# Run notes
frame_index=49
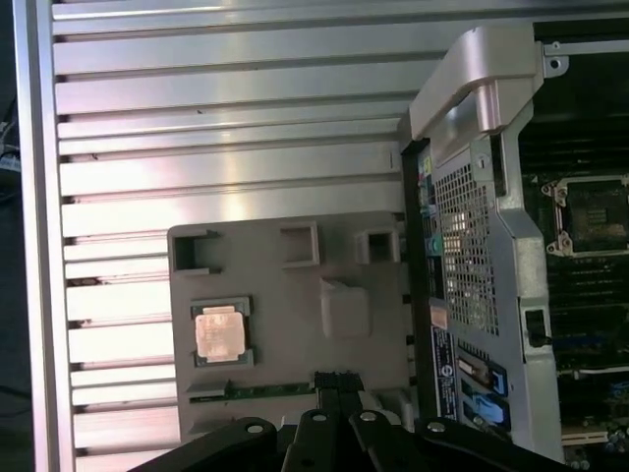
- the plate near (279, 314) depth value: 36.3 cm
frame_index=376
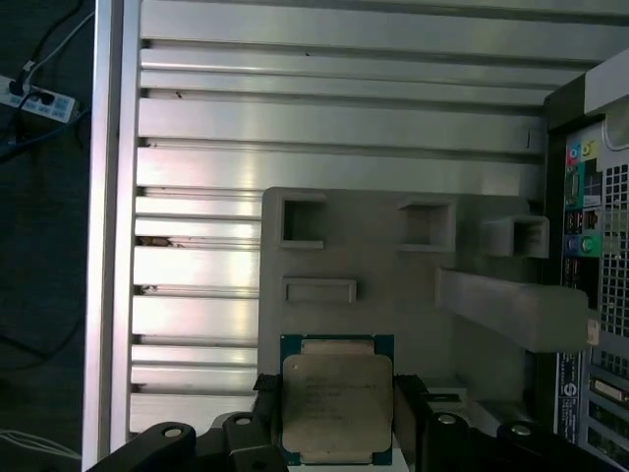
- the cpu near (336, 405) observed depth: 14.5 cm
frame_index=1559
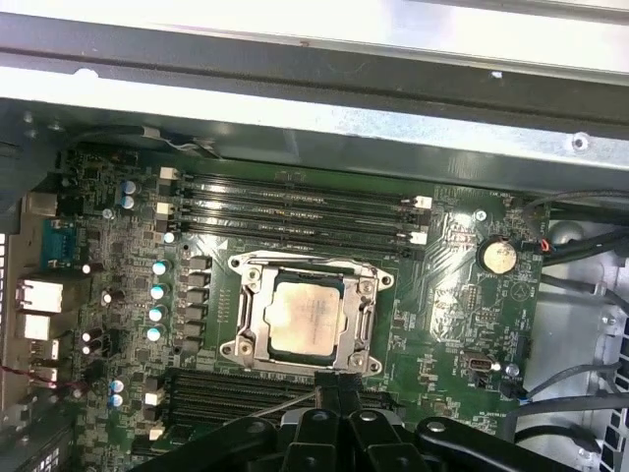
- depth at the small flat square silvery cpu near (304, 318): 24.0 cm
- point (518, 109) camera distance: 9.0 cm
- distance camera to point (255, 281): 24.1 cm
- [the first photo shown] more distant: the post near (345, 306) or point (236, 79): Point (236, 79)
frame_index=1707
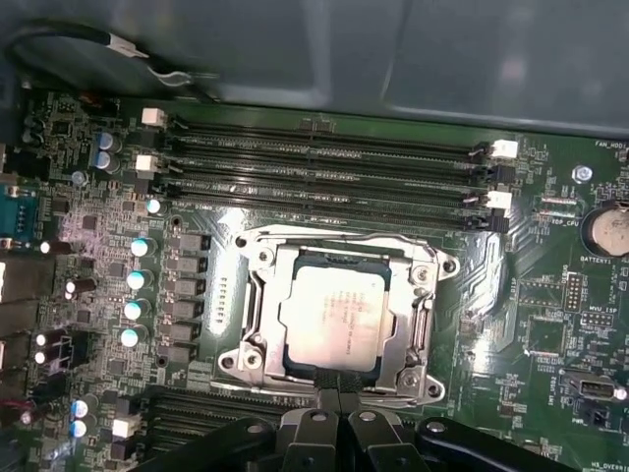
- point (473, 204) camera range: 16.6 cm
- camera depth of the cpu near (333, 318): 17.1 cm
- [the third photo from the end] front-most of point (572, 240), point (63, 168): Point (572, 240)
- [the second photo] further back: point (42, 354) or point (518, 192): Point (42, 354)
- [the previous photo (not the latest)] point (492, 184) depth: 22.3 cm
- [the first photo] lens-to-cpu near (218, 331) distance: 34.7 cm
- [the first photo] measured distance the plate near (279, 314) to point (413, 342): 12.9 cm
